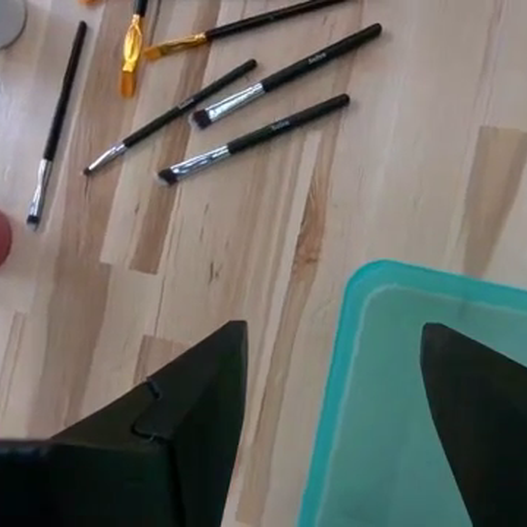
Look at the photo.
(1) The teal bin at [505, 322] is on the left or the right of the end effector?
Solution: Right, no doubt.
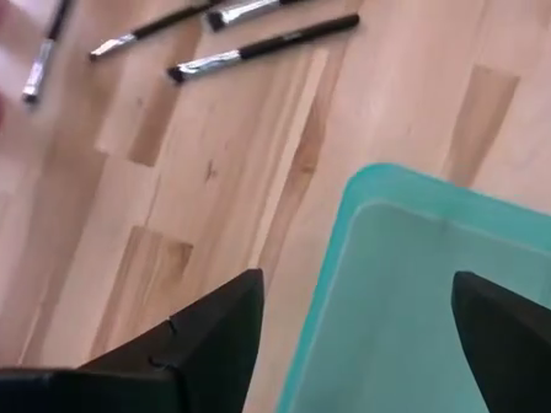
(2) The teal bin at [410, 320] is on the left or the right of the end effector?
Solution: Right, no doubt.
